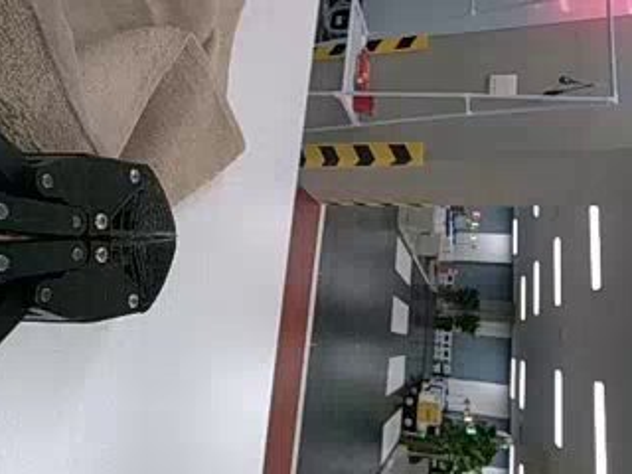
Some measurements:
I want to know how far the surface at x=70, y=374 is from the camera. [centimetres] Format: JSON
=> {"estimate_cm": 25.0}
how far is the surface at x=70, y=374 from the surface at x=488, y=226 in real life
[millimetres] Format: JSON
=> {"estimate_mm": 14289}
